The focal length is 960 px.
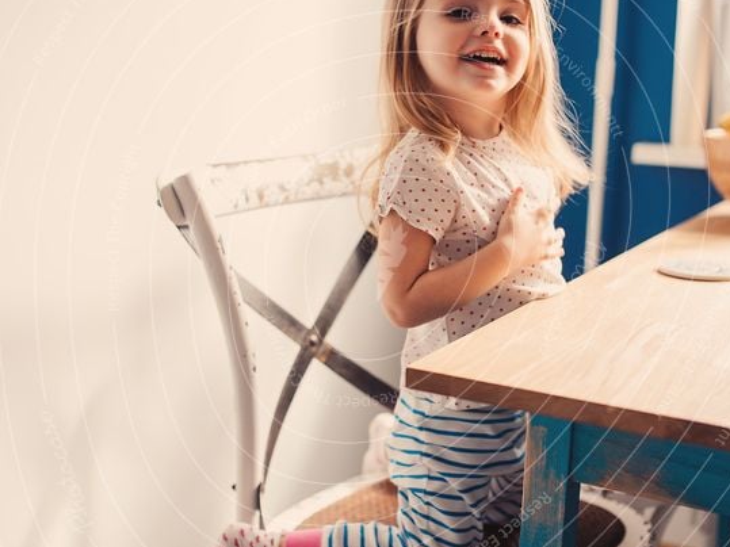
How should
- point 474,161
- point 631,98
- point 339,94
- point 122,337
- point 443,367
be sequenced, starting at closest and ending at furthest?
point 443,367 → point 474,161 → point 122,337 → point 339,94 → point 631,98

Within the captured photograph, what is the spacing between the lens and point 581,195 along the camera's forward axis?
1.24 m

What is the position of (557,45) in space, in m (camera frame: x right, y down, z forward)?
(0.23, -0.28, 1.17)

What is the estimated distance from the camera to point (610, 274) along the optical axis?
0.72 m

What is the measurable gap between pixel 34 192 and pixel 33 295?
8 cm

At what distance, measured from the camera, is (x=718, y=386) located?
47 cm

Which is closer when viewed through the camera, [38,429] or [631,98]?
[38,429]

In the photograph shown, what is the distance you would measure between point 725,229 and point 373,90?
410mm

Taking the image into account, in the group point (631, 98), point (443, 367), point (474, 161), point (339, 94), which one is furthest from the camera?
point (631, 98)

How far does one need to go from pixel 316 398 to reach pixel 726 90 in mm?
689

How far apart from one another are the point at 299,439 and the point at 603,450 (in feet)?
2.10

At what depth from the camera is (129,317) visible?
2.66 ft

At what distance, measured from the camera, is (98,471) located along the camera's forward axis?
2.62 feet

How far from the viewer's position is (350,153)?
2.66 feet

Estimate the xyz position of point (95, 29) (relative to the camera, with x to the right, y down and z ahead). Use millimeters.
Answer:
(-199, -181, 723)

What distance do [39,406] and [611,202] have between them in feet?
2.68

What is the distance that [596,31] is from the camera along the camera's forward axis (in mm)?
1166

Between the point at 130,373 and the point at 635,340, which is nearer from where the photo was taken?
the point at 635,340

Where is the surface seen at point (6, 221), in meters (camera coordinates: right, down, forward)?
(-0.25, -0.04, 0.68)

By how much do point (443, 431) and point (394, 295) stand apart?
10 cm

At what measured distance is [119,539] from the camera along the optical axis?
0.84m

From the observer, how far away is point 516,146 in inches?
28.7

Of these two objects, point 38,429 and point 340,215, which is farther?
point 340,215
